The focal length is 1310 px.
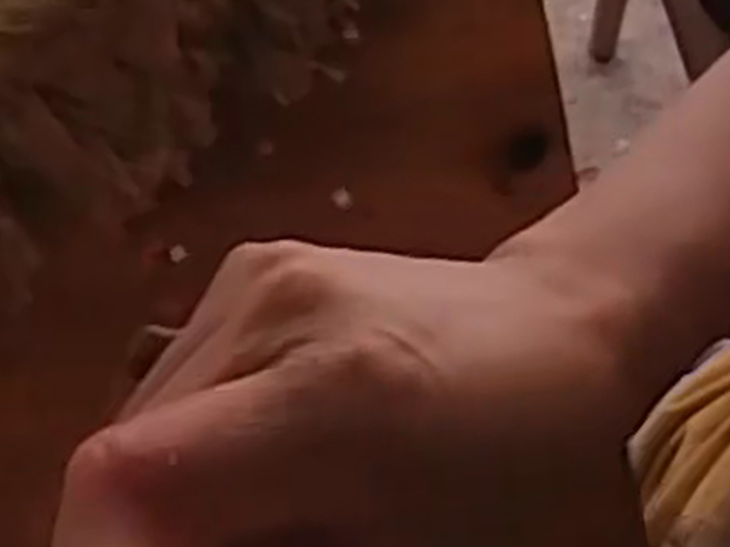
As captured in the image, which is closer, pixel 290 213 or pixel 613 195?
pixel 613 195

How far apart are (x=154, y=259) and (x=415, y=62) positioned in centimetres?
10.1

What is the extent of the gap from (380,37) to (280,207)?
0.06m

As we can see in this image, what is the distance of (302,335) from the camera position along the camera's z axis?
0.22 meters

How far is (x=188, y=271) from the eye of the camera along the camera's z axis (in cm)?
38.7

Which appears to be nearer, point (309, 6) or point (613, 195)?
point (613, 195)

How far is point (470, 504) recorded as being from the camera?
0.758 feet

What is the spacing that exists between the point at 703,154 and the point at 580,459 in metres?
0.10

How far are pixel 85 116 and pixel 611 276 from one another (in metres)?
0.18

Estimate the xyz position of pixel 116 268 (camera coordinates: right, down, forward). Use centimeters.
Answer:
(-7.3, -0.2, 39.0)

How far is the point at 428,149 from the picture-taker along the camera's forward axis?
39.6 centimetres

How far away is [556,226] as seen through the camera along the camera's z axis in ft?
1.00

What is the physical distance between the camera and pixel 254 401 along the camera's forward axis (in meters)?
0.21

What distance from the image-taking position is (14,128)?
393 mm

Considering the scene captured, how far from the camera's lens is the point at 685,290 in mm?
288

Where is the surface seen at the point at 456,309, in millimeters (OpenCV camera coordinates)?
(17, 7, 243)

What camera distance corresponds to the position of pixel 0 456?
0.38 meters

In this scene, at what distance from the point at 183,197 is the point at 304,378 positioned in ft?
0.61

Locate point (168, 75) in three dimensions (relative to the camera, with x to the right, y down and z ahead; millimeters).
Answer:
(-58, -59, 388)

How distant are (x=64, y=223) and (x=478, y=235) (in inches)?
4.83
